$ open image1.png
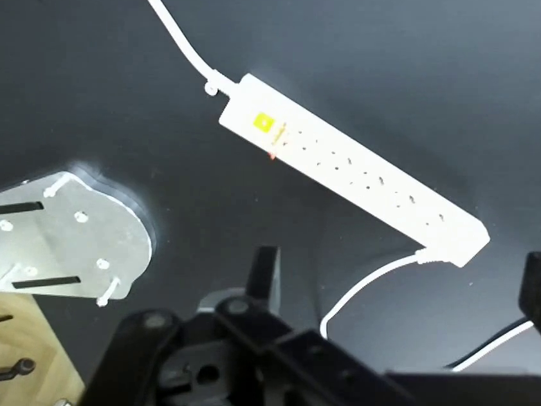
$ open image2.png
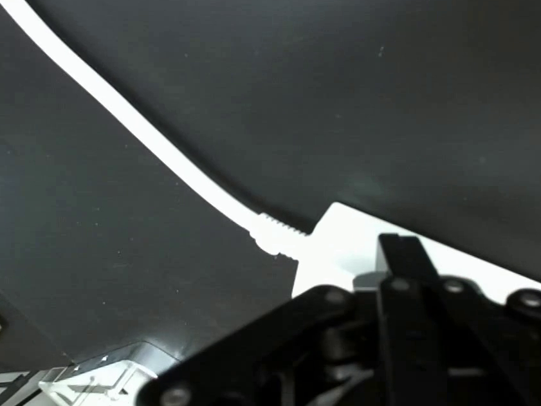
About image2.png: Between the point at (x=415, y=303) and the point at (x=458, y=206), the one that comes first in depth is the point at (x=415, y=303).
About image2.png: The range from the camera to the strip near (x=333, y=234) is 21 cm.
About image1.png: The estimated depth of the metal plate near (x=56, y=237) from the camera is 61 cm.
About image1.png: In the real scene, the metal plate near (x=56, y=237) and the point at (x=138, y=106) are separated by 21 cm, point to point.
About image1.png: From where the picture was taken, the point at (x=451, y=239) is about 53 cm away.
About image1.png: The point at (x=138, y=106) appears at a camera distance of 54 cm.
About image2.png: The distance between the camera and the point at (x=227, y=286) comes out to 30 cm.
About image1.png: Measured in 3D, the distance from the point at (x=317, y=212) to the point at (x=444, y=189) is 15 cm.
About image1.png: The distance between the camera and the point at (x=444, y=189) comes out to 54 cm.
